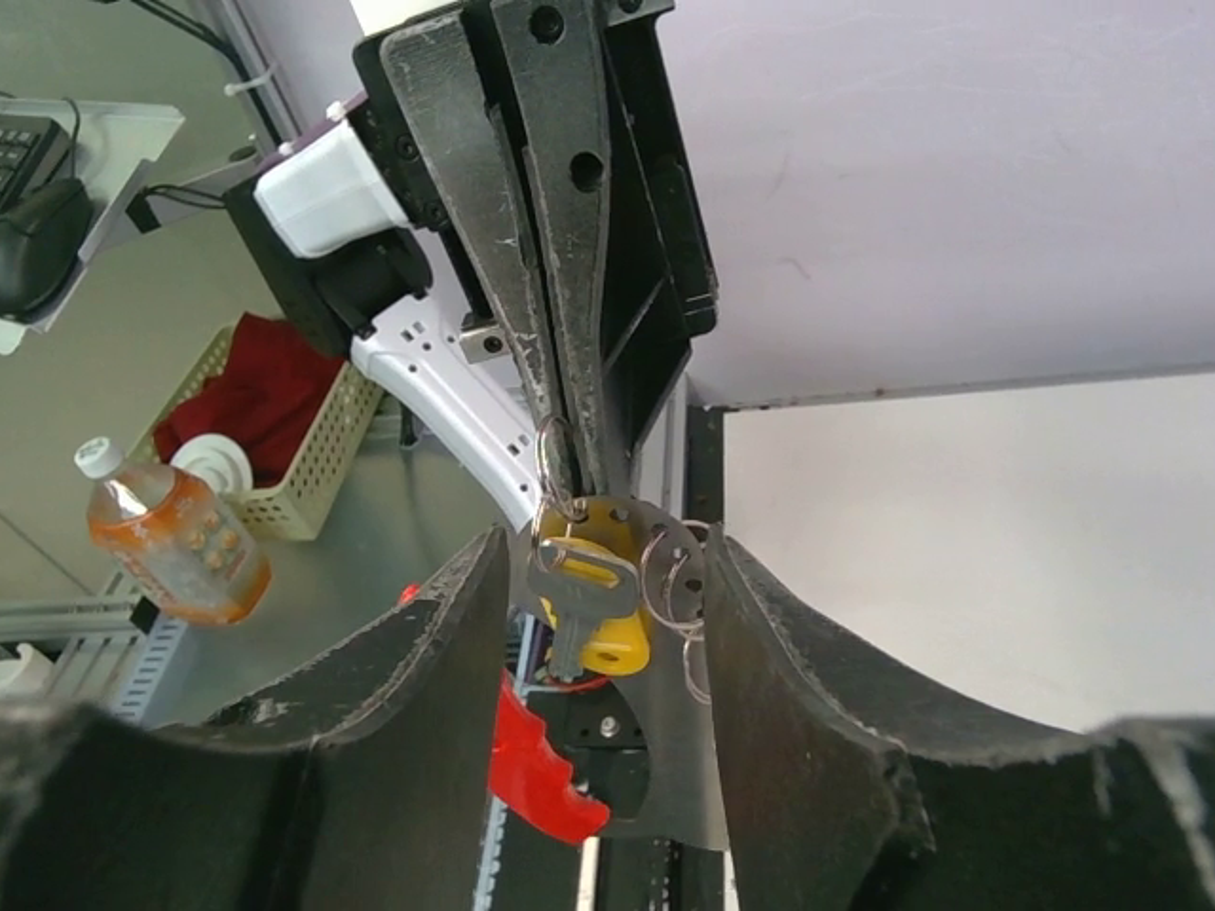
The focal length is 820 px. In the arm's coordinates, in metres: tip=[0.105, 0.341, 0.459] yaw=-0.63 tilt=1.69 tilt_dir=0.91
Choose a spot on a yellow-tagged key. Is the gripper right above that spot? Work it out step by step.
Yellow-tagged key: at (608, 642)
Where the gripper would land: (630, 632)
Gap right in the image ≈ -0.007 m
Gap up in the image ≈ 0.004 m
Image right, in the arm's axes = (cos(yaw), sin(yaw)) = (cos(-0.63), sin(-0.63)) = (0.808, -0.589)
Image up, in the arm's axes = (-sin(yaw), cos(yaw)) = (0.589, 0.808)
Move = gap right × image right + gap up × image up = -0.007 × (0.808, -0.589) + 0.004 × (0.589, 0.808) = (-0.003, 0.007) m
Target = tip + move = (0.105, 0.341) + (-0.003, 0.007) = (0.102, 0.348) m
Length of the move = √((-0.003)² + 0.007²) = 0.008 m
Lined up (within 0.02 m)? 0.008 < 0.02, so yes
